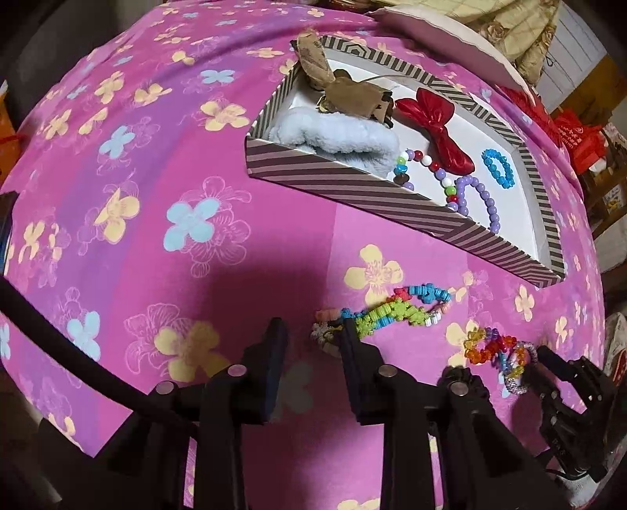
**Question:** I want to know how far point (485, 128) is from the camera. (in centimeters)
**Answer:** 24.4cm from the camera.

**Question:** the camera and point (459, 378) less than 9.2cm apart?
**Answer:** no

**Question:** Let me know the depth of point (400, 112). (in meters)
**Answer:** Point (400, 112) sits about 0.210m away.

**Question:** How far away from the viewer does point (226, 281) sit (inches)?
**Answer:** The camera is 5.1in from point (226, 281).

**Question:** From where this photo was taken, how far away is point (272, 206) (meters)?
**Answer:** Approximately 0.150m.

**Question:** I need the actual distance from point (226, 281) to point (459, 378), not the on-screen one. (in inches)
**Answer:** 6.5in

